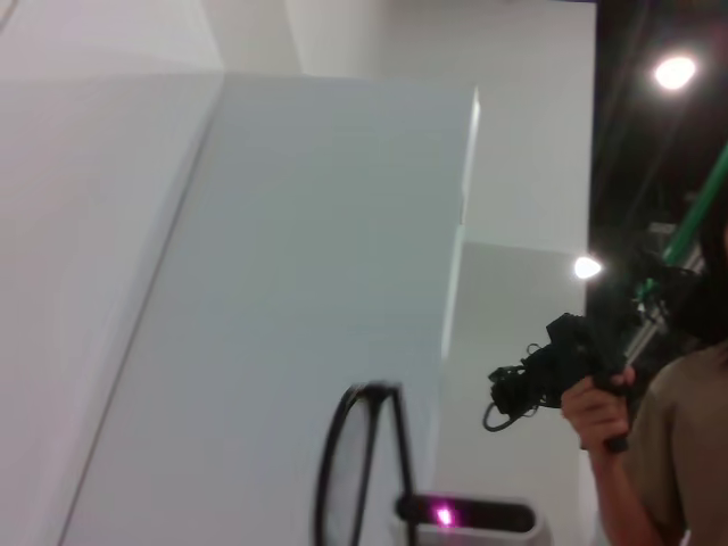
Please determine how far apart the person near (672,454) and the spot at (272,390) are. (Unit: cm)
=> about 49.9 cm
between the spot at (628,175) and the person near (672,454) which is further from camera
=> the spot at (628,175)
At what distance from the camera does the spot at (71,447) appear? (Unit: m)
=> about 0.764 m
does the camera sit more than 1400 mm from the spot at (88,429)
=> no
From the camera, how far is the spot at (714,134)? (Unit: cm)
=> about 345.1 cm
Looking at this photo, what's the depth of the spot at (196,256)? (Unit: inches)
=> about 36.3 in
